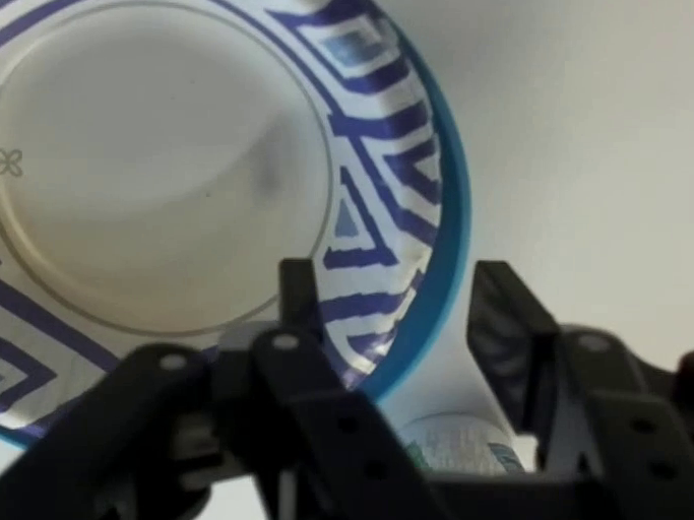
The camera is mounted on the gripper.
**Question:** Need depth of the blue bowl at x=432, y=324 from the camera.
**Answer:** 218 millimeters.

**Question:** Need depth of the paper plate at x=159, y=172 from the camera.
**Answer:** 213 millimeters.

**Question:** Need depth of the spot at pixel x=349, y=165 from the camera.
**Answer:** 198 millimeters.

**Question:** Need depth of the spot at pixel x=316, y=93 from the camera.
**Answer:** 192 millimeters.

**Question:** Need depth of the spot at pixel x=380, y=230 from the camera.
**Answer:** 191 millimeters.

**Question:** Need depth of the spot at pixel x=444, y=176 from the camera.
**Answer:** 191 millimeters.

